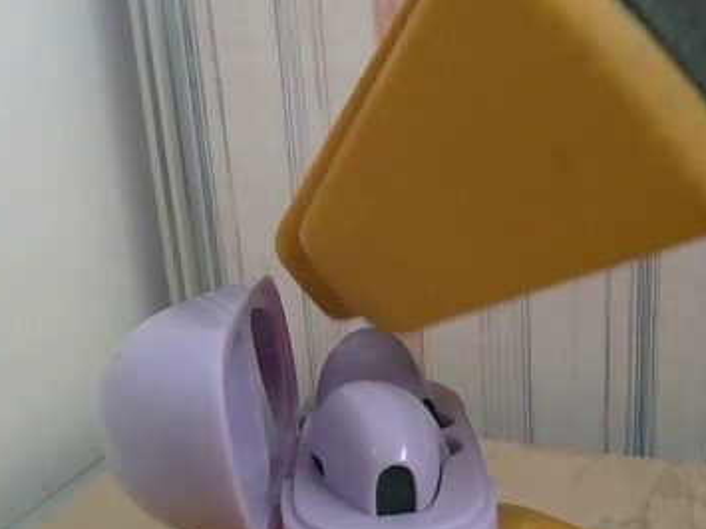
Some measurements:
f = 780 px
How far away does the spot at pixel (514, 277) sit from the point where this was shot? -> Roughly 7.1 cm.
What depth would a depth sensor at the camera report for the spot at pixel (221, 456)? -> Roughly 6.8 cm.
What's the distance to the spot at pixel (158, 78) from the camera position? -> Roughly 80.2 cm.
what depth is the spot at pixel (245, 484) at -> Roughly 7.0 cm.
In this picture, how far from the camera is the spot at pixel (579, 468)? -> Roughly 65.0 cm.
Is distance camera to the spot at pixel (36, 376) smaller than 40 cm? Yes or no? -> No.
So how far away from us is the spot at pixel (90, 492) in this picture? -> Roughly 68.6 cm.
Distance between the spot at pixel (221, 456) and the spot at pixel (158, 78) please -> Roughly 78.6 cm.
